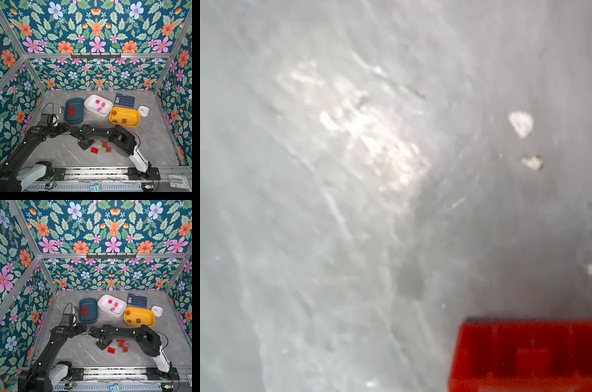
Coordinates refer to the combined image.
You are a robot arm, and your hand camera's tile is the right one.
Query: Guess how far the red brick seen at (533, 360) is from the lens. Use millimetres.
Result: 74 millimetres.
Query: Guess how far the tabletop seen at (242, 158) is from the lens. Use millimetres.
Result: 84 millimetres.
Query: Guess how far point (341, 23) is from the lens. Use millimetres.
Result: 70 millimetres.
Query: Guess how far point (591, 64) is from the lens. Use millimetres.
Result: 60 millimetres.
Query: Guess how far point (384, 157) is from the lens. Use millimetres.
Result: 76 millimetres.
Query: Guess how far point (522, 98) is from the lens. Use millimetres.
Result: 65 millimetres.
